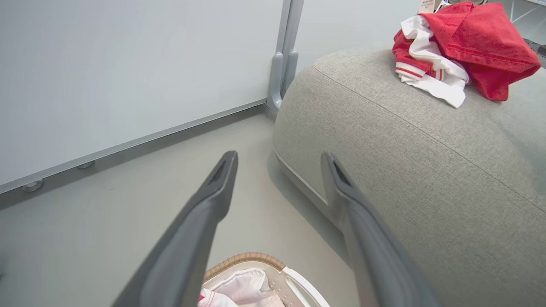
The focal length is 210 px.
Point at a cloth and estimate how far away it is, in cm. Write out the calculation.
Position in the image: (427, 70)
Opposite edges: (399, 31), (457, 107)
Size in the image = sqrt((457 - 399)**2 + (107 - 31)**2) = 96 px
True size ~ 14.9 cm
Depth = focal length * true size / size in the image = 210 * 14.9 / 96 = 32.6 cm
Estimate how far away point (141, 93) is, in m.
0.45
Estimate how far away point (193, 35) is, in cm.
45.1
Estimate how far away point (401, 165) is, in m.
0.28
